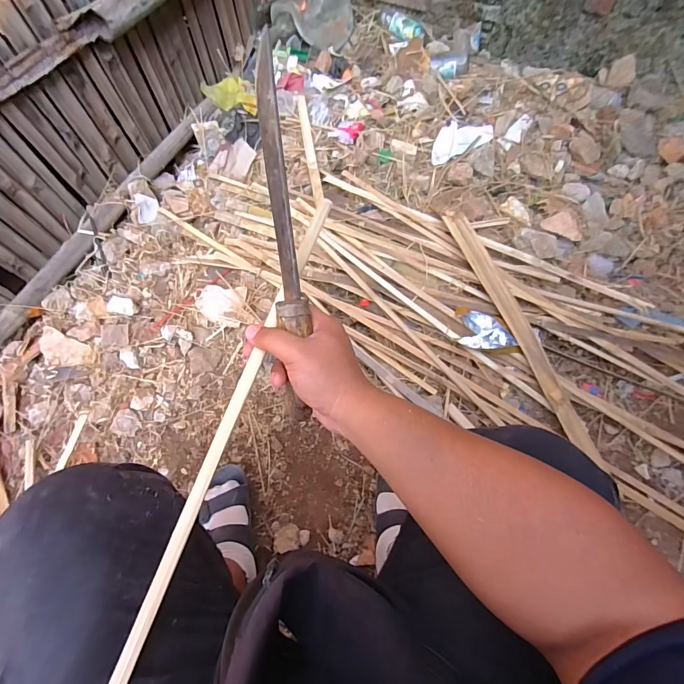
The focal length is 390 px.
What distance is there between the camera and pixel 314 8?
1194 mm

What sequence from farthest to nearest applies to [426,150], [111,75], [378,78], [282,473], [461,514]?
[378,78] > [426,150] > [111,75] > [282,473] > [461,514]

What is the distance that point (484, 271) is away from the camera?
2.705 feet

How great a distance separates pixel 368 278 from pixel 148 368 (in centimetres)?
52.0

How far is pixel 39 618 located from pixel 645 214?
1.251 metres

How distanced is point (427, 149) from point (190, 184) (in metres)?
0.643

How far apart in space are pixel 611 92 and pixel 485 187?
19.80 inches

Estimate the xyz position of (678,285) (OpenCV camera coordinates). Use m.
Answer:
(0.749, -0.125, 0.881)

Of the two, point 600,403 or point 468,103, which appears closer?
point 600,403

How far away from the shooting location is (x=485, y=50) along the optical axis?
1200mm

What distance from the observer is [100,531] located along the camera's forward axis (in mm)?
326

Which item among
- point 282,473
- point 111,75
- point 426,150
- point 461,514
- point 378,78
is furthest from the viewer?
point 378,78

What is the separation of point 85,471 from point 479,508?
34.8cm

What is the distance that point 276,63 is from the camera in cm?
118.9

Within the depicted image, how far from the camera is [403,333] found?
2.674 feet

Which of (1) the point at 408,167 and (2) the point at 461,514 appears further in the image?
(1) the point at 408,167

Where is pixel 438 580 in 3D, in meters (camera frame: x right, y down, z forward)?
(0.086, 0.213, 0.342)

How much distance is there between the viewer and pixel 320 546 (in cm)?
69.7

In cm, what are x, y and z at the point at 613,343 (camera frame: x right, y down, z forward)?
(54.4, 0.4, 78.9)

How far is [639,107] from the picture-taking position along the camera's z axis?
107.5 cm

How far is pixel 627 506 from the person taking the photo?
71.3 centimetres

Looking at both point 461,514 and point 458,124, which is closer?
point 461,514

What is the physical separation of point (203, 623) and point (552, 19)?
60.72 inches
